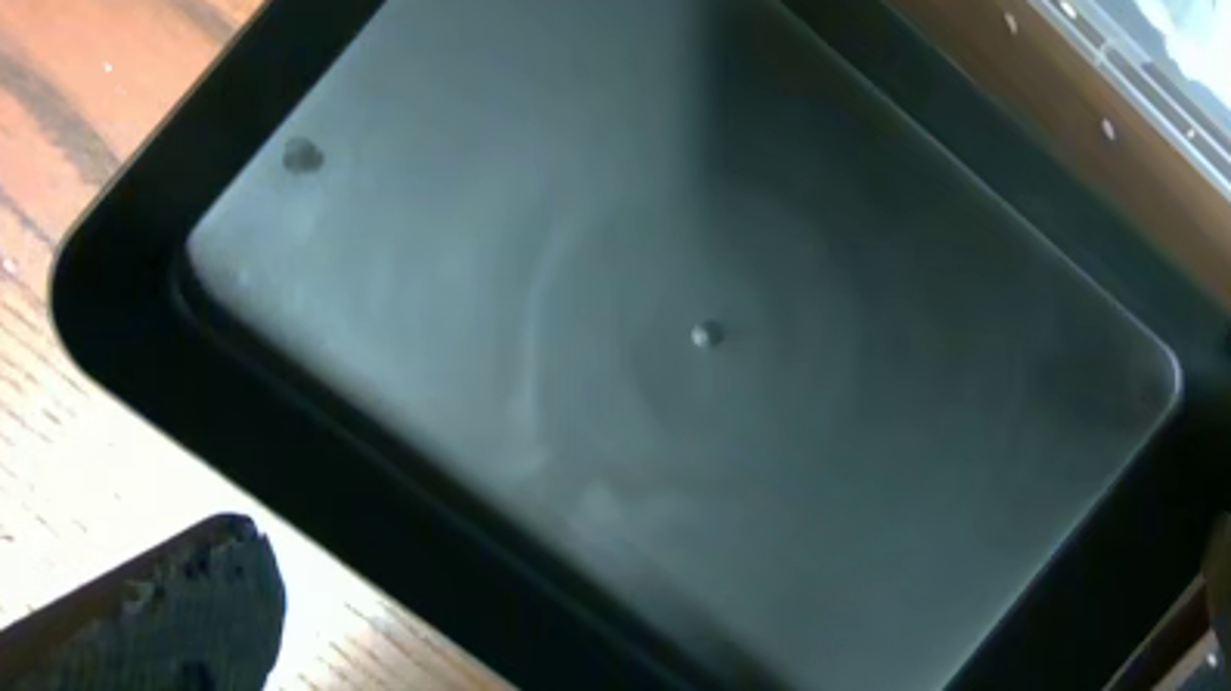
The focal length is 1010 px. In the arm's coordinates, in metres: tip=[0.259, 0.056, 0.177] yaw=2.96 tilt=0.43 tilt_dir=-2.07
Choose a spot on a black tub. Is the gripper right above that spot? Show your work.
Black tub: pixel (581, 264)
Where the gripper would land: (637, 296)
Error right in the picture: about -0.015 m
Error up in the picture: about 0.008 m
Picture right, in the arm's axes = (cos(yaw), sin(yaw)) = (cos(2.96), sin(2.96)) = (-0.984, 0.181)
Picture up, in the arm's axes = (-sin(yaw), cos(yaw)) = (-0.181, -0.984)
Move = error right * picture right + error up * picture up = -0.015 * (-0.984, 0.181) + 0.008 * (-0.181, -0.984) = (0.013, -0.011) m
Target = tip + move = (0.259, 0.056) + (0.013, -0.011) = (0.272, 0.045) m
Length of the move = sqrt(0.013^2 + (-0.011)^2) = 0.017 m
Lined up (within 0.02 m)? 0.017 < 0.02, so yes
